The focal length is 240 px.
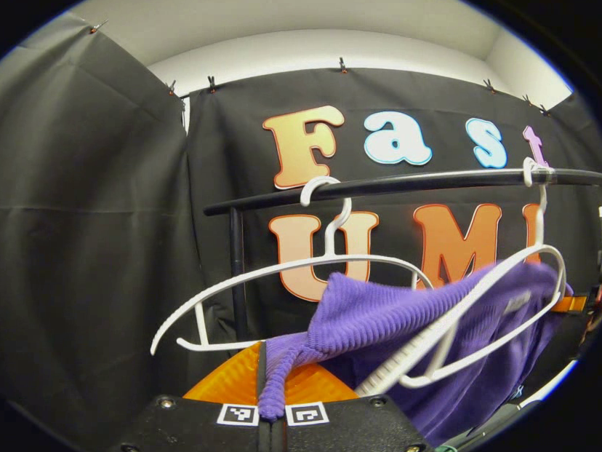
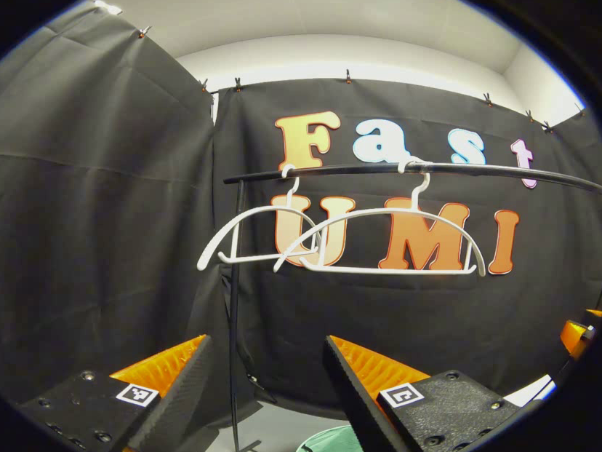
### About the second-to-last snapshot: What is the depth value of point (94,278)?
roughly 33 cm

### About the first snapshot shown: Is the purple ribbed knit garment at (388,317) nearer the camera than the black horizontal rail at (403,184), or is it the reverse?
the purple ribbed knit garment

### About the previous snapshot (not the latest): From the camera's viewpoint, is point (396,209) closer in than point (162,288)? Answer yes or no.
no

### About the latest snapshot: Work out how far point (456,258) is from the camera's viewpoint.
roughly 74 cm

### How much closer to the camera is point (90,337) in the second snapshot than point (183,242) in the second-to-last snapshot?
41 cm

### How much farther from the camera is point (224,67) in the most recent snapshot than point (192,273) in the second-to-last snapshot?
20 cm

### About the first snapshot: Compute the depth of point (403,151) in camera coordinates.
roughly 70 cm

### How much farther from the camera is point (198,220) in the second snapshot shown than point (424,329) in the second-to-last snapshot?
79 cm

